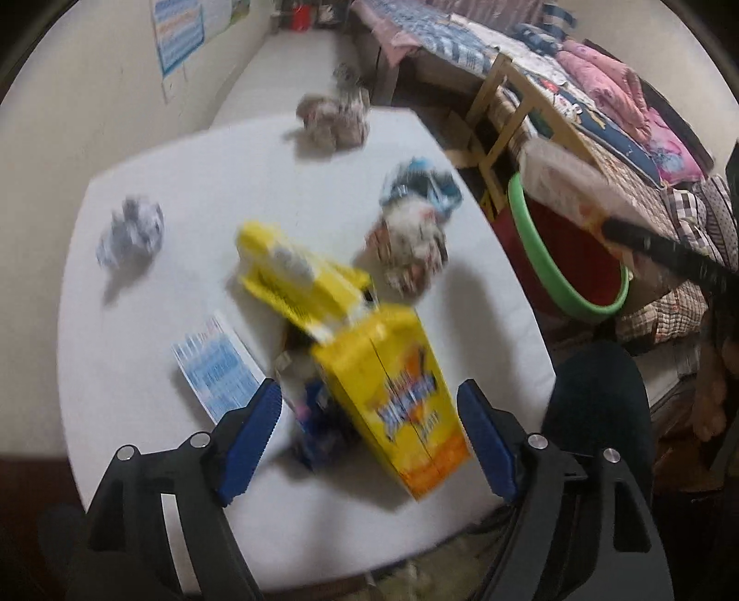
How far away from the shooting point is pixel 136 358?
0.631ft

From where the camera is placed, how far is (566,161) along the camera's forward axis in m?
0.155

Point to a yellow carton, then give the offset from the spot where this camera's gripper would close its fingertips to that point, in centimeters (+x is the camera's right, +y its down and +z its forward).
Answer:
(393, 388), offset (1.2, 0.5, 1.5)

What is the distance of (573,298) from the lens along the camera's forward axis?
271mm

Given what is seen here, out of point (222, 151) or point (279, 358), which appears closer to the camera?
point (279, 358)

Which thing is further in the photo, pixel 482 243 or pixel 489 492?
pixel 482 243

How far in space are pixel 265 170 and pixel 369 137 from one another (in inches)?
5.80

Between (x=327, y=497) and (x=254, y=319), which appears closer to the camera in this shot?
(x=327, y=497)

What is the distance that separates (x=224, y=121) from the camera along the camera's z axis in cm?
91.1

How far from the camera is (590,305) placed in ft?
0.889

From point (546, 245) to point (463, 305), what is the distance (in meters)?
0.336

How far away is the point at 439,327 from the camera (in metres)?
0.256

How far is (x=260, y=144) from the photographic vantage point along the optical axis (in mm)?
299

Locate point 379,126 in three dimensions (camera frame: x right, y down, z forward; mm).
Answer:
(14, -266, 347)

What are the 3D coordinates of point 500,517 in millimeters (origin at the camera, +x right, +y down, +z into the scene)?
(124, 195, 197)

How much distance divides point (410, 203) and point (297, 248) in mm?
112

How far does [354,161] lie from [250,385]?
0.276 meters

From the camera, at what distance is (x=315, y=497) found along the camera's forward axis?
0.188 metres
